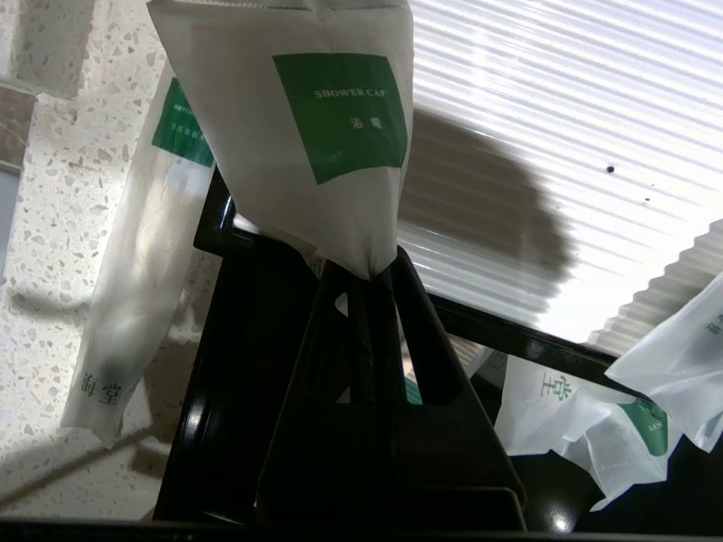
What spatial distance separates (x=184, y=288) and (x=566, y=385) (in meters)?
0.155

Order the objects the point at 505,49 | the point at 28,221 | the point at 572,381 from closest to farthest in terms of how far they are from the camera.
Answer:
the point at 505,49 < the point at 572,381 < the point at 28,221

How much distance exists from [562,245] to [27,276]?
0.220 m

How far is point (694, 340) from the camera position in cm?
13.1

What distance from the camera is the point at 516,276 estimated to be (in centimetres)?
14.9

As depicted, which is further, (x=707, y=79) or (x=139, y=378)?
(x=139, y=378)

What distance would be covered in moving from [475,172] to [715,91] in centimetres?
6.8

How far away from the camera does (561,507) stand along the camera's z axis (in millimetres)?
212

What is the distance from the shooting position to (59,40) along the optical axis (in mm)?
178

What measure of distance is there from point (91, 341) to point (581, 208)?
194 mm

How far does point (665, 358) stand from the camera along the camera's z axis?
0.440ft

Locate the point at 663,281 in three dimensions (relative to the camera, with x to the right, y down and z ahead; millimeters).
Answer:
(88, 3, 151)

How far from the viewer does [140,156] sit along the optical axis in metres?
0.199

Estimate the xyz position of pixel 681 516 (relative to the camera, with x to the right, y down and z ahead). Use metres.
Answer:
(0.130, 0.100, 0.208)

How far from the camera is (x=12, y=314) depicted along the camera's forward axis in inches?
8.41

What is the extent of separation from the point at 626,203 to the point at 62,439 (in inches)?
10.06

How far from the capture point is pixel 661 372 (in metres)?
0.135

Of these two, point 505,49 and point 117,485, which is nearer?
point 505,49

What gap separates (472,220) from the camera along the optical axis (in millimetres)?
145

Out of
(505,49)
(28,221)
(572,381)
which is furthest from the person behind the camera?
(28,221)

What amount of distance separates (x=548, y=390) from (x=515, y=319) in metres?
0.038

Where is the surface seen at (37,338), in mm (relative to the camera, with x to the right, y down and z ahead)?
(-152, 31, 216)
